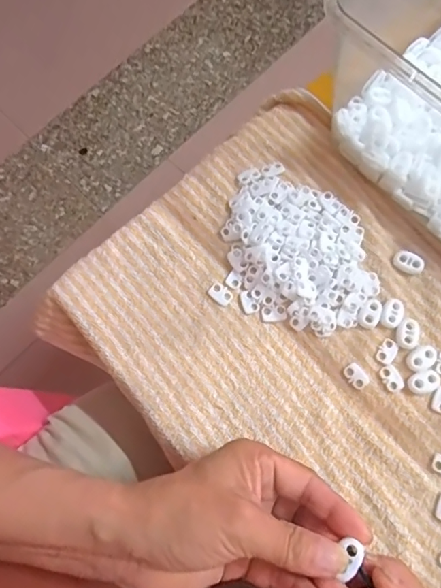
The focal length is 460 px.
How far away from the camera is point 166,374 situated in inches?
13.48

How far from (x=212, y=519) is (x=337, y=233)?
22.4 cm

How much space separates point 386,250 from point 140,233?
19.3 centimetres

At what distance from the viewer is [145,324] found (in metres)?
0.354

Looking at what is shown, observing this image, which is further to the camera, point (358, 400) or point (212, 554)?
point (358, 400)

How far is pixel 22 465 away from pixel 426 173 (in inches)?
13.15

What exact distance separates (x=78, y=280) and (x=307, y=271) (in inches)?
7.00

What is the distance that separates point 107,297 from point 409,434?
0.791 feet

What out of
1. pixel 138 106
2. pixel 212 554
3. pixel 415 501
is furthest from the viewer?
pixel 138 106

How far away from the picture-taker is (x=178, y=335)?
13.77 inches

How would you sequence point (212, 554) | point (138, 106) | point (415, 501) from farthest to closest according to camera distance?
point (138, 106), point (415, 501), point (212, 554)

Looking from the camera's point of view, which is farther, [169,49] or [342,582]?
[169,49]

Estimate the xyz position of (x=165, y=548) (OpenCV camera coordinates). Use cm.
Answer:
(-2.8, 13.1, 23.8)

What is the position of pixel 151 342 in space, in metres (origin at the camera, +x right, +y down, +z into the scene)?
(-0.052, 0.037, 0.350)

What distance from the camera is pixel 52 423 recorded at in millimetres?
395

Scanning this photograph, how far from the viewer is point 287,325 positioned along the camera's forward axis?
1.138ft

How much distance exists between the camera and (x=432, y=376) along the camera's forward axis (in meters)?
0.328

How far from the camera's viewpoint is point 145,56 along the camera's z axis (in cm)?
103.5

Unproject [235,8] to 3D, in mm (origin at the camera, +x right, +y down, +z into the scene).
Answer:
(35, -654, 1063)

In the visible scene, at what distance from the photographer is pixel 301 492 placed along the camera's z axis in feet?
0.892

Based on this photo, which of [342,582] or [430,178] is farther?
[430,178]

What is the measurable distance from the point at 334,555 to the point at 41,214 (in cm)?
87.1

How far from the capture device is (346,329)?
34.3 centimetres
